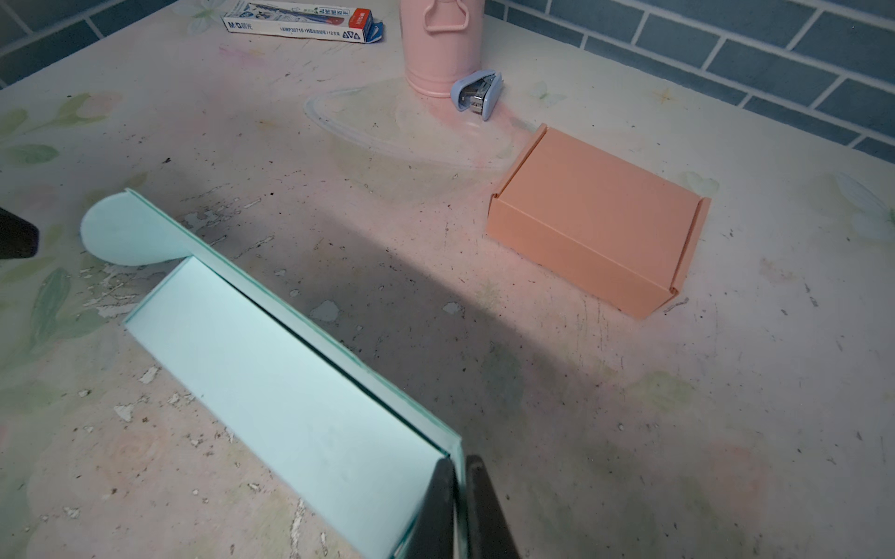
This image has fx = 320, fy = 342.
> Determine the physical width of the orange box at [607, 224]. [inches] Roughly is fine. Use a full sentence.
The span of the orange box at [607, 224] from edge to edge is 6 in.
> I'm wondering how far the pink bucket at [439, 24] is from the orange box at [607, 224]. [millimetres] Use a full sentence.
The 3D distance between the orange box at [607, 224] and the pink bucket at [439, 24] comes to 247 mm.
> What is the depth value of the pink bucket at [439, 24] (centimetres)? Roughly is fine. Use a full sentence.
The range from the camera to the pink bucket at [439, 24] is 31 cm.
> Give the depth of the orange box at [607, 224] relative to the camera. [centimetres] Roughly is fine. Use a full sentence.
The camera sees the orange box at [607, 224] at a depth of 25 cm.
